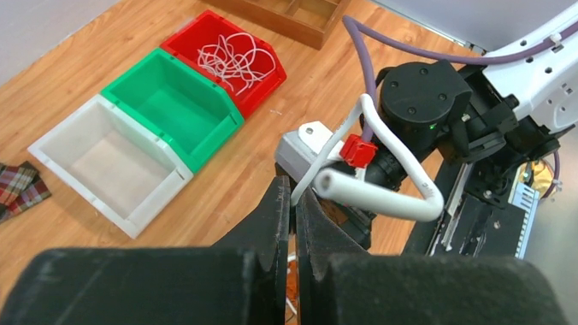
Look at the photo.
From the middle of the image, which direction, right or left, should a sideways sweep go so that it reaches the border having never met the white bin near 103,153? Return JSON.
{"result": "right"}
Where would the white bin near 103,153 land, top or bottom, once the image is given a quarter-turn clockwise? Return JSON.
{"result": "top"}
